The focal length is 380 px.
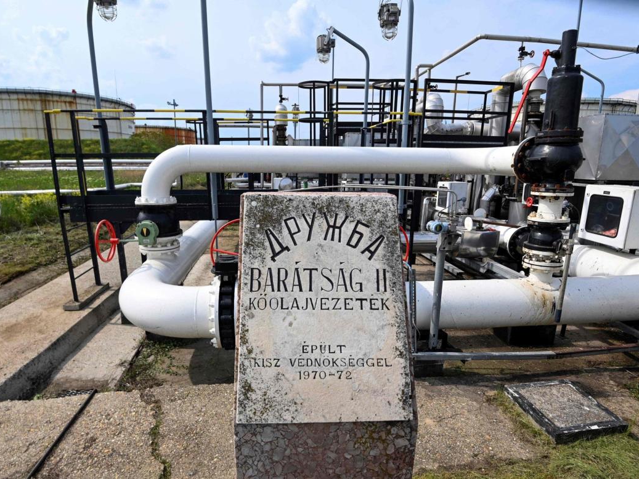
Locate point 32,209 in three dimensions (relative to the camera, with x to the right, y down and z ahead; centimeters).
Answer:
(-770, -82, 1011)

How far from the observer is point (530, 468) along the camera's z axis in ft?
8.04

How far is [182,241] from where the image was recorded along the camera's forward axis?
4972 millimetres

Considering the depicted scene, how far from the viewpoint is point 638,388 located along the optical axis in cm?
345

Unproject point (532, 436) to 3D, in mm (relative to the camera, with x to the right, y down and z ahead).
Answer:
(1504, 1391, 2748)

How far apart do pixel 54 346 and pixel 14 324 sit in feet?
2.83

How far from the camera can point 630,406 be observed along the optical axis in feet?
10.5

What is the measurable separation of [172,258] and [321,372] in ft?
9.85

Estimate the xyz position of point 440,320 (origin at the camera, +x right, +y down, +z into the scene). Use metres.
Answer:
(1.13, 0.76, 3.61)

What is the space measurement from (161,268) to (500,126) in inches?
295

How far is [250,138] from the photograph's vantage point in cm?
873

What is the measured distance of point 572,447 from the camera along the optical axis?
2.62m

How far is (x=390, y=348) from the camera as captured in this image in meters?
1.87

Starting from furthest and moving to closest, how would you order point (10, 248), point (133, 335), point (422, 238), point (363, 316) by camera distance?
point (10, 248) > point (422, 238) > point (133, 335) > point (363, 316)

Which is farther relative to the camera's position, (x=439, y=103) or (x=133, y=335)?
(x=439, y=103)

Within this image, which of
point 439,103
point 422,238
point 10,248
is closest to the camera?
point 422,238

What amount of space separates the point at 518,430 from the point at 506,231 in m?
3.53

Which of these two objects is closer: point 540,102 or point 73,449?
point 73,449

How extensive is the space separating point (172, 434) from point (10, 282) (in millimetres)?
5059

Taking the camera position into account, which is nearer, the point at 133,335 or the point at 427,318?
the point at 427,318

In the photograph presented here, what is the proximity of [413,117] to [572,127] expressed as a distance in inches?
105

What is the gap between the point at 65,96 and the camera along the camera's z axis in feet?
139

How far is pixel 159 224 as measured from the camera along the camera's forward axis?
3.95 m
